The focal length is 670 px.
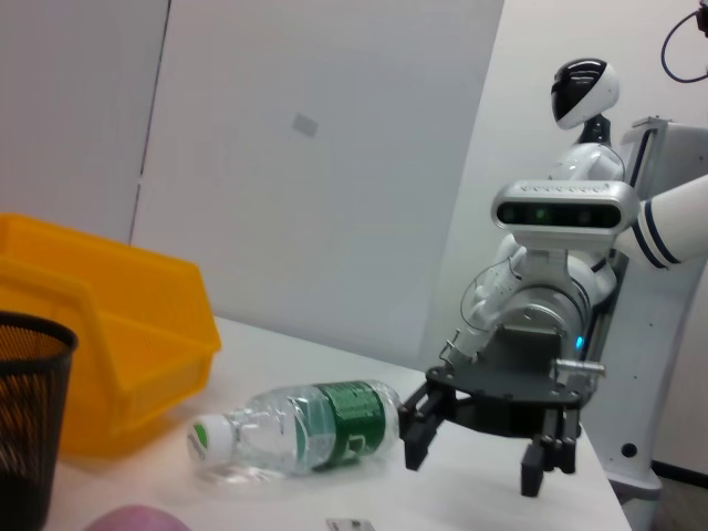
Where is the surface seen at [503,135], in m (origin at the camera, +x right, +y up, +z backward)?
(0.567, 0.480, -2.436)

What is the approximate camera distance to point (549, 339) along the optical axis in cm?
45.8

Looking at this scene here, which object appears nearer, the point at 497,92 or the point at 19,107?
the point at 19,107

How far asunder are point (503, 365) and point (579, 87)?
171.2 cm

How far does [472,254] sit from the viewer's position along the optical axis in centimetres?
250.8

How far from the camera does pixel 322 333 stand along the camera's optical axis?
2.865ft

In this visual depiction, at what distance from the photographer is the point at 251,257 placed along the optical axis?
87.2cm

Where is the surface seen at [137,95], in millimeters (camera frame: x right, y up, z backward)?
(-251, 209, -818)

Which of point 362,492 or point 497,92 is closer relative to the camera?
point 362,492

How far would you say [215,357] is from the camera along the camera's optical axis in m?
0.715

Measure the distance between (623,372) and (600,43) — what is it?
45.43 inches

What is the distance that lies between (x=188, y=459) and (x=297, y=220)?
16.66 inches

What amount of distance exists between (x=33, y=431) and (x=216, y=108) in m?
0.579

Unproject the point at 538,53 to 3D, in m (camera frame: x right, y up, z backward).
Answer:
(0.673, 0.755, -2.383)

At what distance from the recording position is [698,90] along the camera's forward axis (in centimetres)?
234.7

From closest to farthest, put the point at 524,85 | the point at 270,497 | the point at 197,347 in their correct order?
the point at 270,497
the point at 197,347
the point at 524,85

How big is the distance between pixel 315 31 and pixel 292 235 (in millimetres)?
250

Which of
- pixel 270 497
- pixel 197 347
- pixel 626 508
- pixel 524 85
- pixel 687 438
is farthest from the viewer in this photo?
pixel 687 438

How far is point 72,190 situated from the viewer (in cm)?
73.4

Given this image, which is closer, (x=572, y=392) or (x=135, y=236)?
(x=572, y=392)

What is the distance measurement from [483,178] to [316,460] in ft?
6.880

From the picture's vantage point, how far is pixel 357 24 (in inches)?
32.04

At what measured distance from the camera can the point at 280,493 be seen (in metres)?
0.468
